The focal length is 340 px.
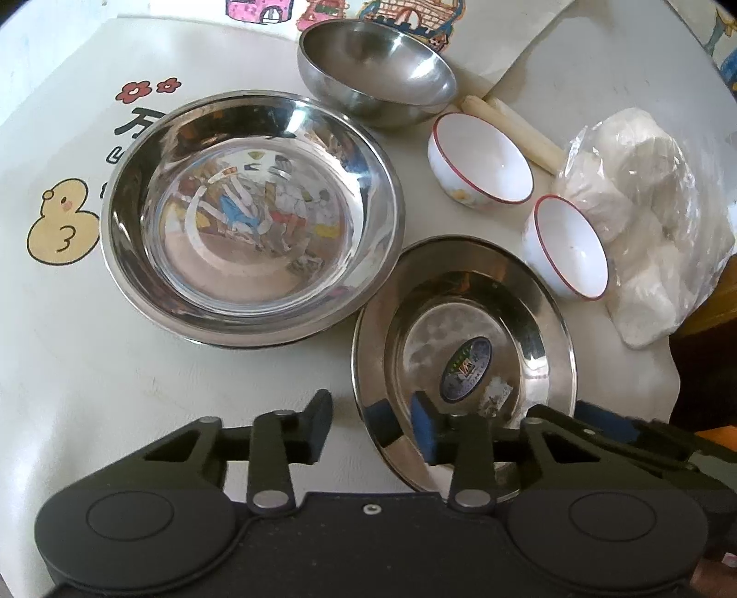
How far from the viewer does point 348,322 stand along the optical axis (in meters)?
0.19

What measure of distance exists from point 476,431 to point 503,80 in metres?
0.32

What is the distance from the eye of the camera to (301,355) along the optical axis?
0.17 meters

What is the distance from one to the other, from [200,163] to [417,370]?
17.8cm

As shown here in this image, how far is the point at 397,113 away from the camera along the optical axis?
0.20m

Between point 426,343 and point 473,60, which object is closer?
point 426,343

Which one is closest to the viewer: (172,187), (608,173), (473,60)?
(172,187)

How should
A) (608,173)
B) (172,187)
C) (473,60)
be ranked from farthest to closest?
1. (473,60)
2. (608,173)
3. (172,187)

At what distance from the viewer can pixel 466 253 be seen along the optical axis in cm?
20.3

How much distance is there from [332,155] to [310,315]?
109 millimetres

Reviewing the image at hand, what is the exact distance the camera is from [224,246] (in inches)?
6.66

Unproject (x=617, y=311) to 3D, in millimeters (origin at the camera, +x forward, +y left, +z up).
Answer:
(258, -226, 6)

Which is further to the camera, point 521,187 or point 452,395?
point 521,187

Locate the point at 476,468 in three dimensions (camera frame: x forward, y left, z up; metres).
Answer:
(0.070, -0.024, -0.034)

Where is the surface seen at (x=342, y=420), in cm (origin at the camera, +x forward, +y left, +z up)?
(17.3, 1.5, -5.3)

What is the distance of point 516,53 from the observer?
0.22 m

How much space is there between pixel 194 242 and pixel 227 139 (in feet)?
0.24

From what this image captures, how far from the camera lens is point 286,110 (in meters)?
0.18

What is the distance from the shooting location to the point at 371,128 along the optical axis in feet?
0.78

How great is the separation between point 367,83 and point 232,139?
0.375 feet

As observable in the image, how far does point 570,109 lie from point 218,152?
315mm

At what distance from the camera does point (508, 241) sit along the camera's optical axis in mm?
251

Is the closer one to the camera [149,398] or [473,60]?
[149,398]
